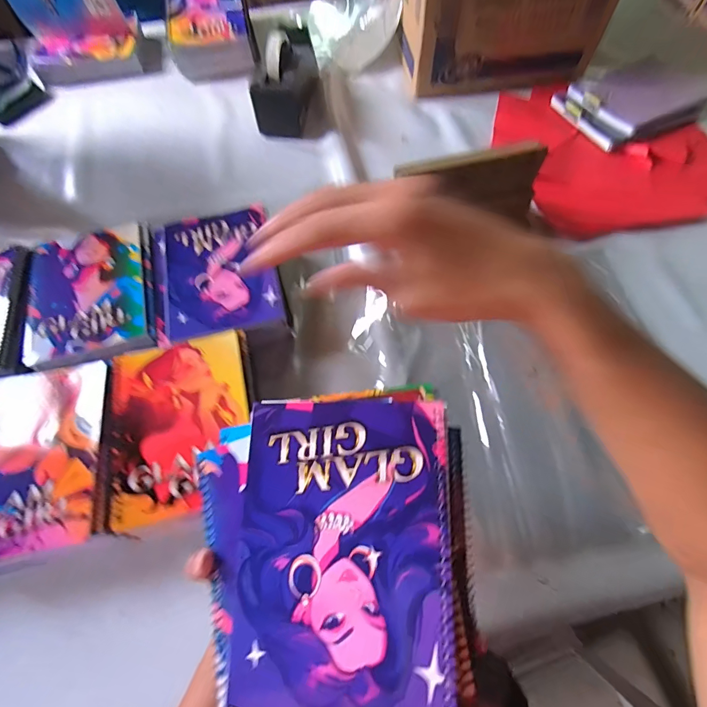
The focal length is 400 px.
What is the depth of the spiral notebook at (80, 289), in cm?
54.5
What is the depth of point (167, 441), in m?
0.448
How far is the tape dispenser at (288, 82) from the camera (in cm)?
72.3
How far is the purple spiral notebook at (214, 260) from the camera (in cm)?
54.7
